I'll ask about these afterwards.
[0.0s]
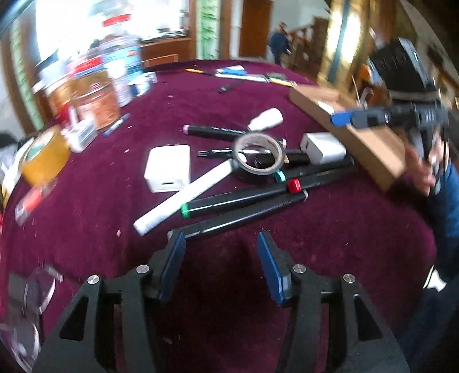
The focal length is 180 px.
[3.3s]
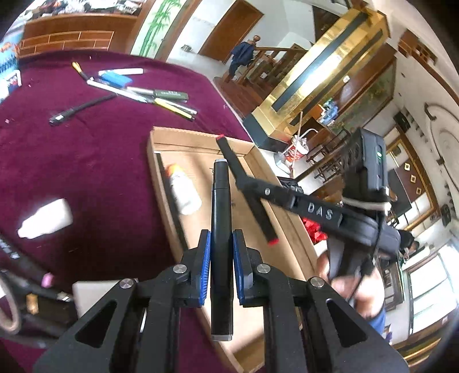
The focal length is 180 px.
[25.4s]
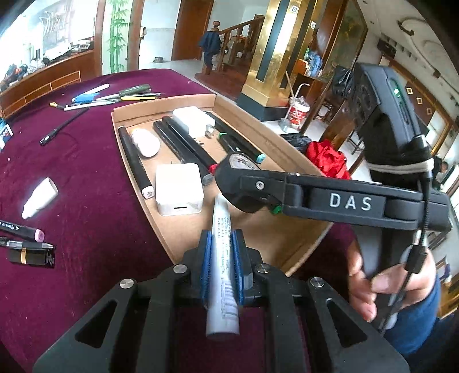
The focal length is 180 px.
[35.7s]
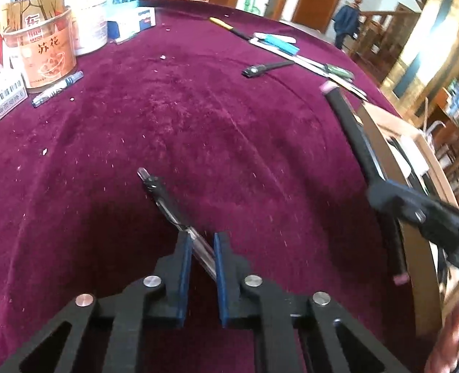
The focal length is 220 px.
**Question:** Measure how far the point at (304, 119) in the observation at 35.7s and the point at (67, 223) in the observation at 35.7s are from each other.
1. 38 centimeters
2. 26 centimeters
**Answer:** 2

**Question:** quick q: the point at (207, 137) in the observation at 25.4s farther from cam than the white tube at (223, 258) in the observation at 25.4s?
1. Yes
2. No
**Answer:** 1

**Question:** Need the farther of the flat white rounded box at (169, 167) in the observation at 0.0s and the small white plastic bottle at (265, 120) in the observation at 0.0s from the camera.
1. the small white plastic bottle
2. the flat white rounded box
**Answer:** 1

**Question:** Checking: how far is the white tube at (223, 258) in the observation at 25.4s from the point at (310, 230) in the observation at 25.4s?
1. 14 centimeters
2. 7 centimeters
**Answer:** 1

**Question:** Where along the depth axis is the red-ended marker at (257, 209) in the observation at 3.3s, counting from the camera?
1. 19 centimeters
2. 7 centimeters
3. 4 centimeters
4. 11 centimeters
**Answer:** 1

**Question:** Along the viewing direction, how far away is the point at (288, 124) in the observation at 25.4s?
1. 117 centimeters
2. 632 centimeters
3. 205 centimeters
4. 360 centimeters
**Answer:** 3

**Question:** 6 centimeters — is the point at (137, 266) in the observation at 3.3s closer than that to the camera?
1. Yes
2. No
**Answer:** 2

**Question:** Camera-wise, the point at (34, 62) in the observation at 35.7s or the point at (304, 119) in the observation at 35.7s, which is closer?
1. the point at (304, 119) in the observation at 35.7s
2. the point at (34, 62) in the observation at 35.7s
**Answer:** 2

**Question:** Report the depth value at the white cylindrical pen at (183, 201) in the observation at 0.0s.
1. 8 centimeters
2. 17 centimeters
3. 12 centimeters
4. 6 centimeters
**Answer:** 2

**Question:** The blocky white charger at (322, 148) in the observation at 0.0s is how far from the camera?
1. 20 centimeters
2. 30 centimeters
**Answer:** 1

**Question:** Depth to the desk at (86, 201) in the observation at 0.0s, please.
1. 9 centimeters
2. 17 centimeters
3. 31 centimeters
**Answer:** 2

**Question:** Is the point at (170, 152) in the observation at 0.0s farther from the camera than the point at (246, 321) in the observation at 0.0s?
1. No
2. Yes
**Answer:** 2

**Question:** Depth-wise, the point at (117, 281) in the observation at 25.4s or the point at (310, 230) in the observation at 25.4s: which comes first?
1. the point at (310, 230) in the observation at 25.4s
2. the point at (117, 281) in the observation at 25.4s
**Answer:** 2

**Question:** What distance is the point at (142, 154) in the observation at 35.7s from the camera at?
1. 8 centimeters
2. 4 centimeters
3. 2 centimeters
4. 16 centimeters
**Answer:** 4

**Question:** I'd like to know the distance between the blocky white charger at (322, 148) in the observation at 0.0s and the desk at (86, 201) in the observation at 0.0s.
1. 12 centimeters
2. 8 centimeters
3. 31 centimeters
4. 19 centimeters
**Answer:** 3

